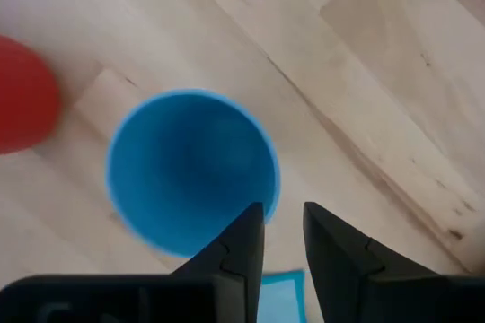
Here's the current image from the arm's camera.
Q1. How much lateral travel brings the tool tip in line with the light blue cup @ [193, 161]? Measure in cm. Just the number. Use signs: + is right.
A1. -6.2

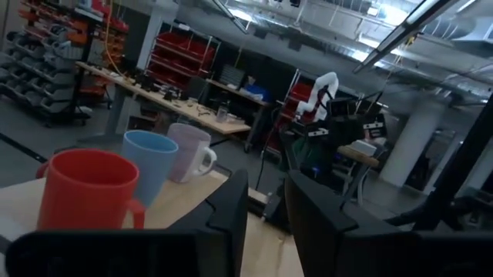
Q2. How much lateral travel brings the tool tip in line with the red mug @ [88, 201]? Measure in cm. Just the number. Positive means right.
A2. -16.6

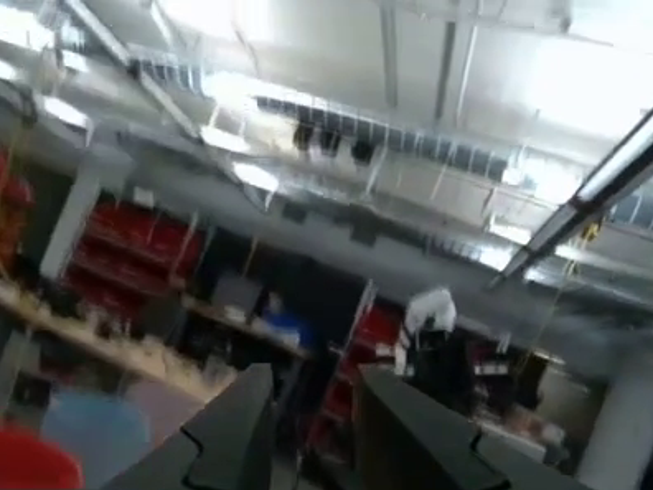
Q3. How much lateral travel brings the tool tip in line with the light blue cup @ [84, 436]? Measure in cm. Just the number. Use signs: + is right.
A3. -14.7

